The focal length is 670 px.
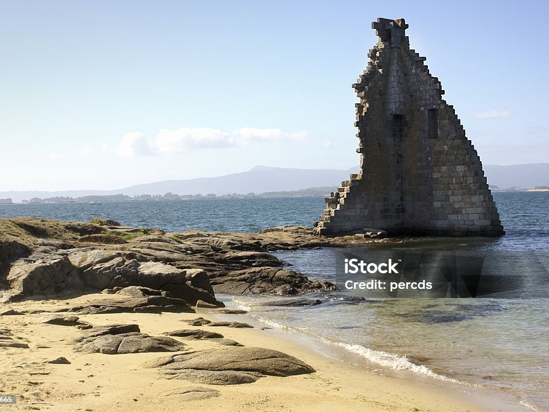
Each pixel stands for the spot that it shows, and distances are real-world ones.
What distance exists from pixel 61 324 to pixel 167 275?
3888 mm

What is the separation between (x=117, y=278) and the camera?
14.4 metres

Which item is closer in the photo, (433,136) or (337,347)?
(337,347)

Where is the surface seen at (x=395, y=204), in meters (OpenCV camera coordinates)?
(5.56, -0.08, 30.96)

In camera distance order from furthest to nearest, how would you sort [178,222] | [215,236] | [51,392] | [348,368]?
[178,222] → [215,236] → [348,368] → [51,392]

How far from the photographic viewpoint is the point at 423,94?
29694 millimetres

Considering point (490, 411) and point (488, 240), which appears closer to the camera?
point (490, 411)

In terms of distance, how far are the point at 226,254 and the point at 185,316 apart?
826 cm

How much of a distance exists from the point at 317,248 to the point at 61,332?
17887 mm

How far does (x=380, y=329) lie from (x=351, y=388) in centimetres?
425

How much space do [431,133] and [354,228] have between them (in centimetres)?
535

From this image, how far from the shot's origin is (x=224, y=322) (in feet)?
39.1

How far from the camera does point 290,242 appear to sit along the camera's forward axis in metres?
28.2

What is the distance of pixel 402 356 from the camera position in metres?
10.2

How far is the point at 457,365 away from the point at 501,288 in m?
8.00

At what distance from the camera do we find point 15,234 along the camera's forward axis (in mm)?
17665

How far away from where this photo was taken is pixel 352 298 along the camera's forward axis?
1542 centimetres

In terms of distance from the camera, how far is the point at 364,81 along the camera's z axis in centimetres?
2957

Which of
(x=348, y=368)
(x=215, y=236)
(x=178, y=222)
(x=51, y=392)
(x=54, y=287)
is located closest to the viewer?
(x=51, y=392)

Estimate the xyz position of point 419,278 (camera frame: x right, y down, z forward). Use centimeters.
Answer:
(406, 202, 1882)

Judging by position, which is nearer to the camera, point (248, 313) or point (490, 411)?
point (490, 411)

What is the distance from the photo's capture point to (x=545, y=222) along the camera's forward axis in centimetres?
4398

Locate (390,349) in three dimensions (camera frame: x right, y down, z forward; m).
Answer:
(1.83, 2.27, 10.66)
